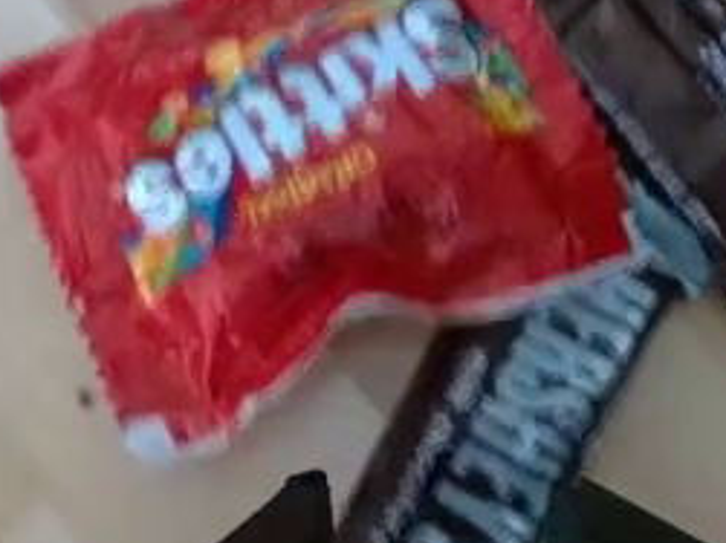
- Tell me if the spot at x=47, y=67 is nearer to the camera than 0.3 meters. (yes/no)
= Yes.
- So how far away from us is the spot at x=137, y=209 in this picture (m)?
= 0.135
- What's the depth to the spot at x=270, y=90 (m)?
= 0.136
- How far does the camera sit from the spot at x=394, y=128 (m)?
= 0.132
- Please compute the straight-line distance between the spot at x=394, y=128 and the spot at x=516, y=385. Use m.
= 0.039
- How much is the distance from the spot at x=151, y=330 to the spot at x=137, y=209 (m)?
= 0.018
- What's the range from the camera to the spot at x=594, y=192 (m)?
= 0.135
- The spot at x=516, y=385 is less than 0.08 meters from camera, true? (yes/no)
= No.
